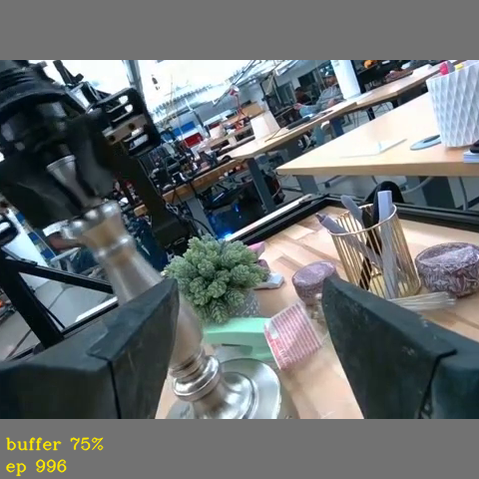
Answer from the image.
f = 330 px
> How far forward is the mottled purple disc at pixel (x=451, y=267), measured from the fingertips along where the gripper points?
0.195 metres
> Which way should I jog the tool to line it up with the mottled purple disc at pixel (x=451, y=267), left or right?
Right
